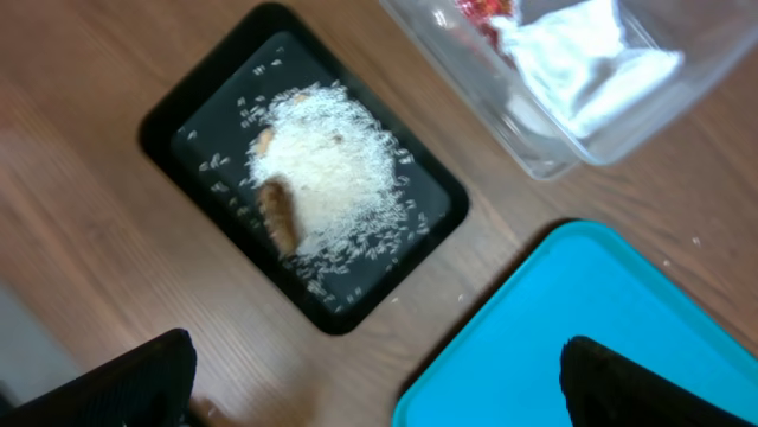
from the fingertips, is the black tray at (196, 135) under 20 centimeters away
nope
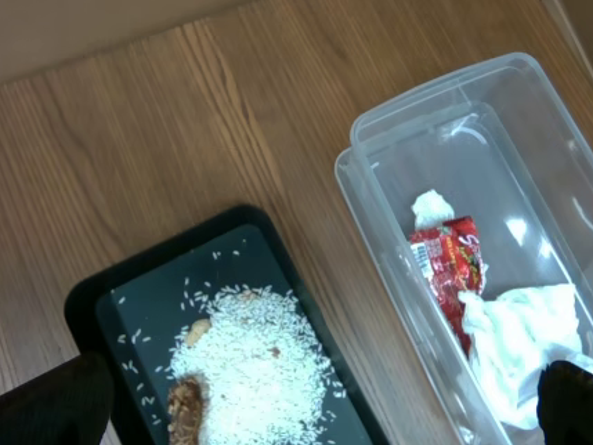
from the fingertips, is the black tray at (127, 300) under 20 centimeters away
nope
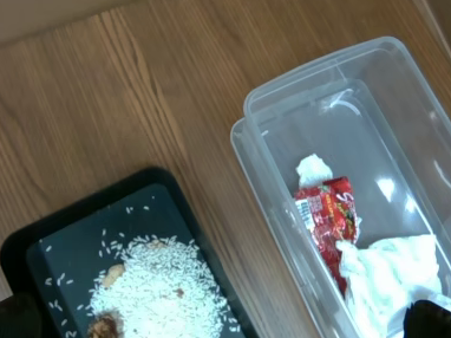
from the fingertips, is the black tray at (53, 248) under 27 centimeters away
nope
